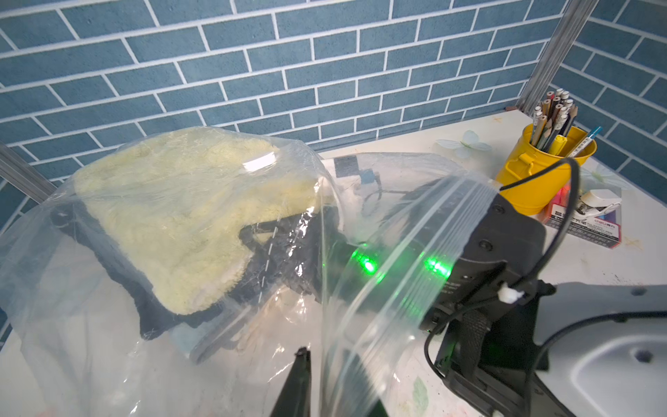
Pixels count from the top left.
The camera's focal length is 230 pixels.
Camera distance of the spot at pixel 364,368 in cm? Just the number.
8.5

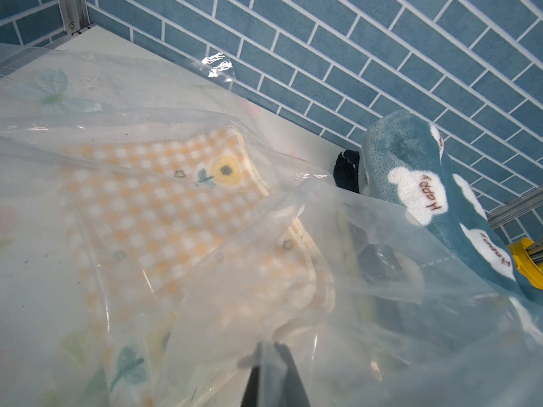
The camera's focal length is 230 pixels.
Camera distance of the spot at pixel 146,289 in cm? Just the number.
23.2

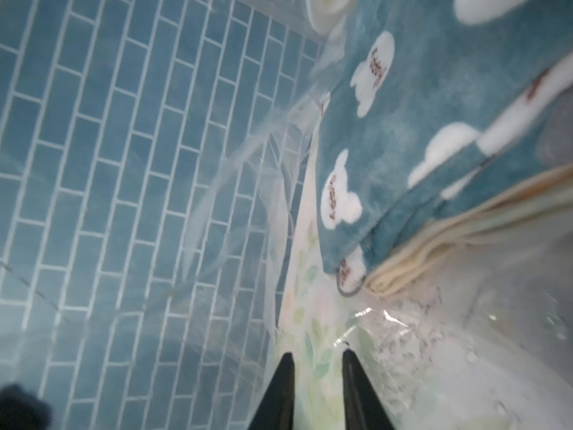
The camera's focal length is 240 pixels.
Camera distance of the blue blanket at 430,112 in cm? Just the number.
13.0

